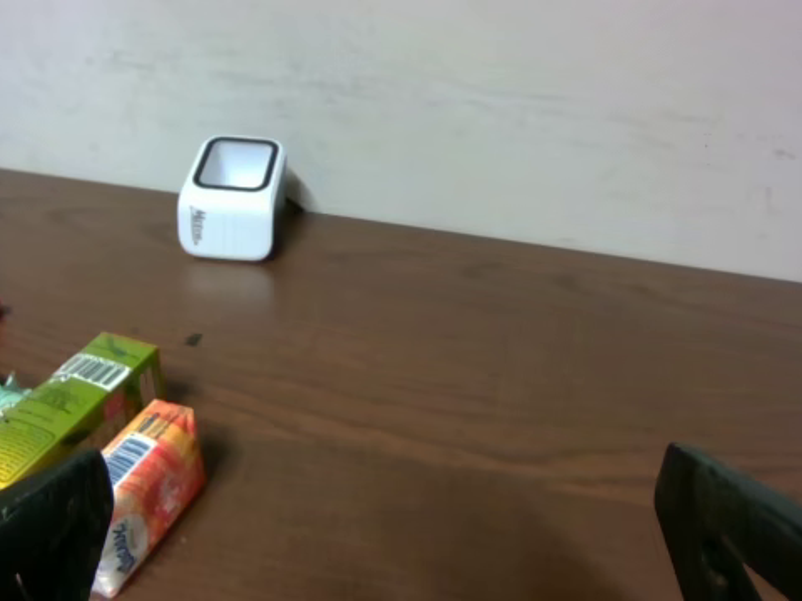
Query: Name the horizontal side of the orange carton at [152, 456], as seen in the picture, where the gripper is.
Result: right
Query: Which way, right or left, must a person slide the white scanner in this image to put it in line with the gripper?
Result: right
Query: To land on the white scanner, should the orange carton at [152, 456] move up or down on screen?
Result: up
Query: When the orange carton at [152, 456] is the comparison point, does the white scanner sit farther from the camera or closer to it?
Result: farther
